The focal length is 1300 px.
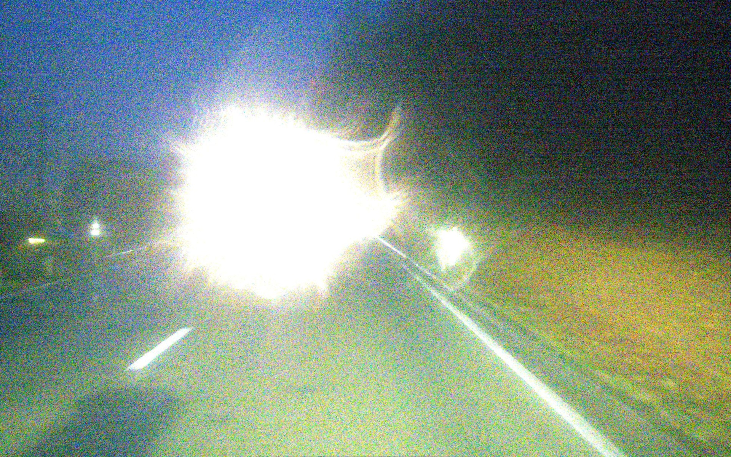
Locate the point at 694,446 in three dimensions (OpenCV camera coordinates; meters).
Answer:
(1.98, 1.32, 7.80)

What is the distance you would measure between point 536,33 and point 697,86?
1373 cm

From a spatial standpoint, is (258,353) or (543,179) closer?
(258,353)

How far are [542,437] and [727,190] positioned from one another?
441 inches

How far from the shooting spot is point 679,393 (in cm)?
1018

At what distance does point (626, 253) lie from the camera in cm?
1940

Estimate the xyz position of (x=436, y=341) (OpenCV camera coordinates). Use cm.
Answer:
(82, 131, 1457)

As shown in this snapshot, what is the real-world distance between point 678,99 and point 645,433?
17722 mm

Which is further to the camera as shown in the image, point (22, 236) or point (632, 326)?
point (22, 236)

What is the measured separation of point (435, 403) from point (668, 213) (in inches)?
434

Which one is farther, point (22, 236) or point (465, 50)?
point (22, 236)

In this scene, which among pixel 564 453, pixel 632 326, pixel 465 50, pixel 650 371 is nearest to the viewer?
pixel 564 453

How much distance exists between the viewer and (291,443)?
338 inches

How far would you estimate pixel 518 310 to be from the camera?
17750 mm

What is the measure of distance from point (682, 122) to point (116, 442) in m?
19.1

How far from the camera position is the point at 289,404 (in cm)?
981

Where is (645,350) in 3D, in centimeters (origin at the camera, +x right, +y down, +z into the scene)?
(276, 123, 1275)

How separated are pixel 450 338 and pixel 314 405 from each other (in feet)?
17.2

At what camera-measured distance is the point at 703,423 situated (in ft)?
28.9

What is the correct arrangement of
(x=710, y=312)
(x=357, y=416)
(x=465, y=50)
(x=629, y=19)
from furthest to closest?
(x=465, y=50), (x=629, y=19), (x=710, y=312), (x=357, y=416)

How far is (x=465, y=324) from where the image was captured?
16855 mm

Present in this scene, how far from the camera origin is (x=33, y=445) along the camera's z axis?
8338 millimetres

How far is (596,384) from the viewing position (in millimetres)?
10798
